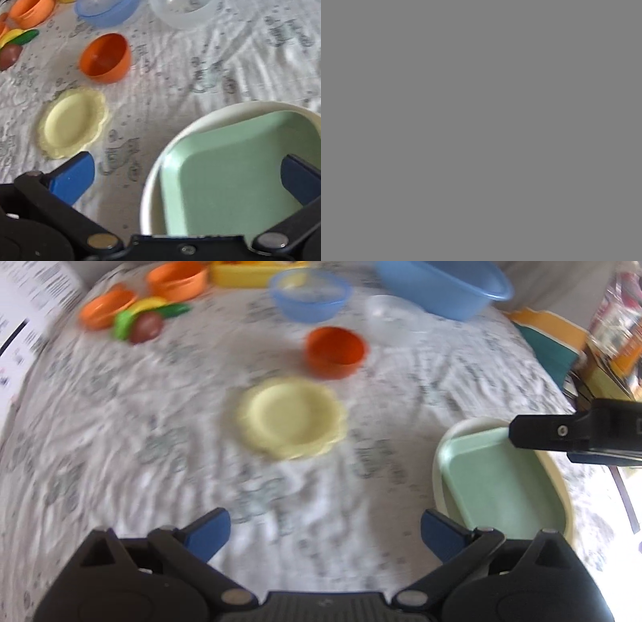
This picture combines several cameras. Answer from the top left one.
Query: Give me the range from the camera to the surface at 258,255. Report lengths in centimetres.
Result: 5.6
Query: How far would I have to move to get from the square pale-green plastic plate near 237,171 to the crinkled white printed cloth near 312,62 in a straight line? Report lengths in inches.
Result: 5.6
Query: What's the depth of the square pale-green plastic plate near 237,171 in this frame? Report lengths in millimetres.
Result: 244
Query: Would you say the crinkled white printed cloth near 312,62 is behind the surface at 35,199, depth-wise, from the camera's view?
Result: Yes
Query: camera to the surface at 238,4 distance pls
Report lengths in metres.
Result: 0.344
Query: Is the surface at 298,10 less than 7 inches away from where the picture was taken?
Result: No
